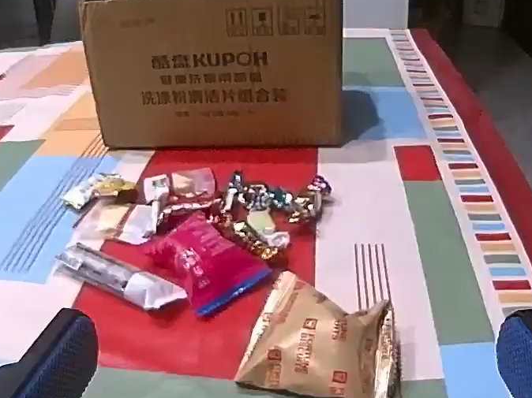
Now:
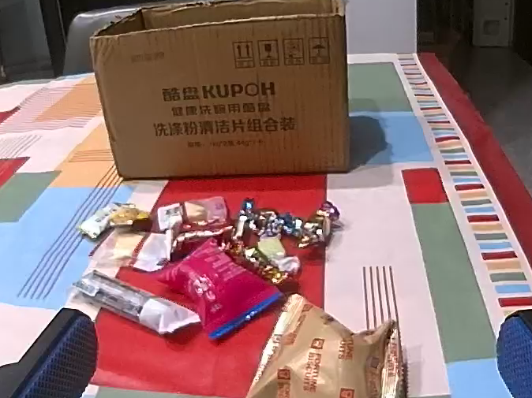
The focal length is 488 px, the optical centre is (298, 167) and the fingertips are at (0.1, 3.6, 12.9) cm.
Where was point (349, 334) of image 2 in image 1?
[343, 315]
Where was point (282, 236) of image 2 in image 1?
[272, 210]
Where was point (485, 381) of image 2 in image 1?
[479, 366]
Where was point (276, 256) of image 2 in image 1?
[266, 231]
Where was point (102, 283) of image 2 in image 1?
[85, 256]
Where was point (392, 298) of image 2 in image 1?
[384, 277]
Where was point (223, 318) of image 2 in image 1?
[211, 294]
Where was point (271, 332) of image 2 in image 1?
[261, 310]
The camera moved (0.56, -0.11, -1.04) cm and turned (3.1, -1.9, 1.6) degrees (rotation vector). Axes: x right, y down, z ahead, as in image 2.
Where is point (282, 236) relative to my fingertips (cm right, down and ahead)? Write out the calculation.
Same point in image 1: (272, 210)
Lens distortion: small
Without the rotation = (272, 210) rotated by (-3.1, 1.9, -1.6) degrees = (290, 237)
Disparity in x = 290 - 282 = 8 px, too small to triangulate
Depth by eye ~ 37.8 cm
Right of the camera = (x - centre x) * depth / focal length = (282 - 298) * 37.8 / 488 = -1.2 cm
Down from the camera = (y - centre y) * depth / focal length = (236 - 167) * 37.8 / 488 = 5.3 cm
From the fingertips = (right, down, depth) - fingertips = (-1.2, 5.3, 37.8) - (0.1, 3.6, 12.9) = (-1.3, 1.7, 24.9) cm
Would the fingertips close on that exact spot? no
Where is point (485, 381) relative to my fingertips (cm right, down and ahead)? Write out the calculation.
Same point in image 1: (479, 366)
Lens distortion: too large to triangulate
Depth by eye ~ 24.0 cm
Right of the camera ~ 10.5 cm
Down from the camera ~ 12.1 cm
From the fingertips = (right, down, depth) - fingertips = (10.5, 12.1, 24.0) - (0.1, 3.6, 12.9) = (10.4, 8.5, 11.1) cm
Would the fingertips close on that exact spot? no
